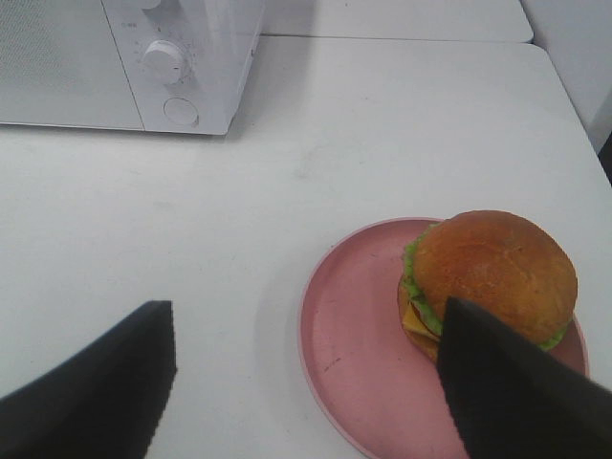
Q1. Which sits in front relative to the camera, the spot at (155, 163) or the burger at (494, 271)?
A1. The burger at (494, 271)

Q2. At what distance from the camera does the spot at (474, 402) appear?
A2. 101 millimeters

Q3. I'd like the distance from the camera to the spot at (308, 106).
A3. 593 millimeters

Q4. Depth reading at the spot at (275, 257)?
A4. 441 millimeters

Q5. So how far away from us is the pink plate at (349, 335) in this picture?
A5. 383 millimeters

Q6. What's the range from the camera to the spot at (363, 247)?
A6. 423 millimeters

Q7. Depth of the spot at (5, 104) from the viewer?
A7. 520 millimeters

